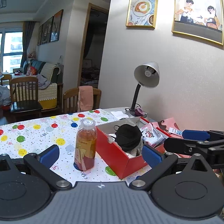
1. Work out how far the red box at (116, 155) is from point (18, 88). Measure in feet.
5.6 feet
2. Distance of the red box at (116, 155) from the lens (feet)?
1.3 feet
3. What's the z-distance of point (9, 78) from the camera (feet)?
9.3 feet
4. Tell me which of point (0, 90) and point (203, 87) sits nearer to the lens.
Point (203, 87)
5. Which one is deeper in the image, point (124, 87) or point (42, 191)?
Point (124, 87)
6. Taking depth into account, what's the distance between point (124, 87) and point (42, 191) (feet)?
3.6 feet
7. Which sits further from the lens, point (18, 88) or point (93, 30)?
Point (93, 30)
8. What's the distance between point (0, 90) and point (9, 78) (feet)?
5.5 feet
